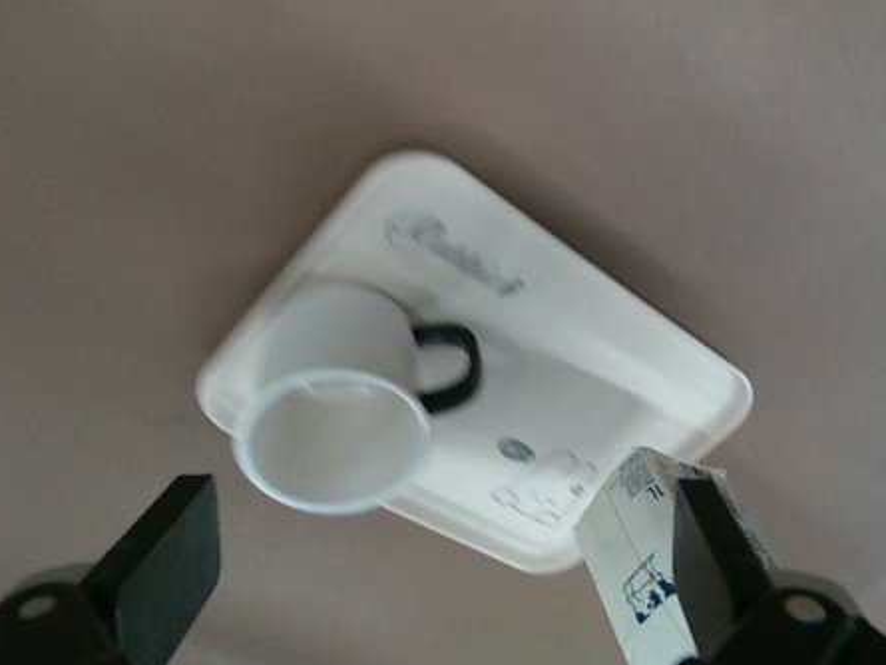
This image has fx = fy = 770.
how far is the black handle off the gripper centerline, left or right? Roughly is fine.
Answer: left 2 centimeters
Along the line the hand is pointing, how far ahead of the fingertips does the cup lie? Roughly is fine.
Answer: 27 centimeters
Project the fingertip-to-black handle vector onto the approach axis: how long is it? Roughly is fine.
Answer: 29 centimeters
